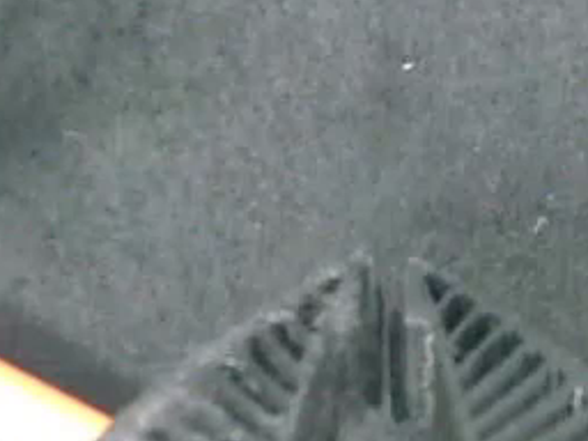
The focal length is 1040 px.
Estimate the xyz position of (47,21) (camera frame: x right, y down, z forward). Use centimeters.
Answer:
(-3.2, -2.6, 14.1)

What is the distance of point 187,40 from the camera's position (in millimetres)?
140

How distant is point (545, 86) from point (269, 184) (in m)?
0.039

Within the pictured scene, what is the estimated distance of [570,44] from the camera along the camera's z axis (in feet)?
0.447

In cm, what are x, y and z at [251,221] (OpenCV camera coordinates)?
(-0.5, 0.0, 13.9)

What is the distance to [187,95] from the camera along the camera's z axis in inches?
5.51

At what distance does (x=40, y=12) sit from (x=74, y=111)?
1.4cm

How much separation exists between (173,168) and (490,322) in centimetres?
4.9

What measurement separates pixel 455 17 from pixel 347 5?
0.015 m

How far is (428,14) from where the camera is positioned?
5.42 inches

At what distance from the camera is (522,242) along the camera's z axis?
0.137 m

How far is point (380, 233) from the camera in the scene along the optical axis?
138 millimetres

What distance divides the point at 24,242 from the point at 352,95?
0.046 m

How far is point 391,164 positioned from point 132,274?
0.036 m

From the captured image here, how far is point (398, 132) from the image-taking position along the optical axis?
13.8 centimetres

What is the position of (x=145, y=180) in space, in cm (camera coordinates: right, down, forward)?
(-1.9, -0.5, 14.0)

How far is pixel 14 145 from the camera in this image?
141 millimetres

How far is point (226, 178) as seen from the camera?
5.49 inches
